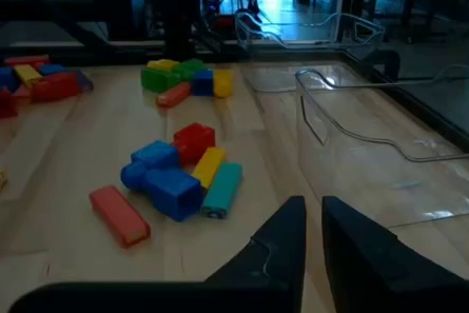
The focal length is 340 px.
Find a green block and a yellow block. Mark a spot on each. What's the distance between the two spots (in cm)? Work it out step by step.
Green block: pixel (158, 80), depth ≈ 56.5 cm
Yellow block: pixel (206, 171), depth ≈ 36.5 cm
Gap across the image ≈ 18.6 cm
Depth gap = 56.5 - 36.5 = 20.0 cm
Distance = √(gap across the image² + depth gap²) = √(18.6² + 20.0²) = 27.3 cm
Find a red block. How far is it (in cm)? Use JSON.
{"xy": [128, 226], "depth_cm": 29.2}
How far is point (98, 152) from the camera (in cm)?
41.2
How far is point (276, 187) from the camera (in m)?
0.374
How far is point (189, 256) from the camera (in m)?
0.287
